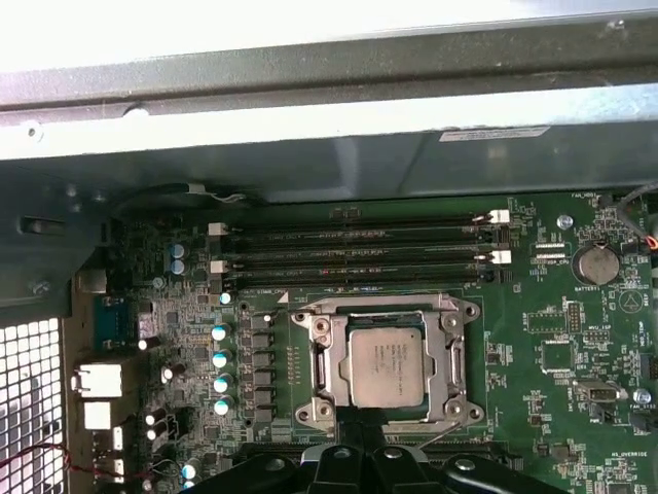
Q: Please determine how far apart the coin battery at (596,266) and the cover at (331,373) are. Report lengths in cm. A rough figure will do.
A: approx. 15 cm
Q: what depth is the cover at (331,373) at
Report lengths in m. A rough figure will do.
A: approx. 0.22 m
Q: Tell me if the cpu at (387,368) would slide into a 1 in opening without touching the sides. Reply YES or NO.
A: NO
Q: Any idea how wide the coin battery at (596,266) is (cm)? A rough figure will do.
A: approx. 2 cm
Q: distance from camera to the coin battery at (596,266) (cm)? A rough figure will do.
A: approx. 21 cm
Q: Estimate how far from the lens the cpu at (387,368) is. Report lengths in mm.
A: approx. 216 mm
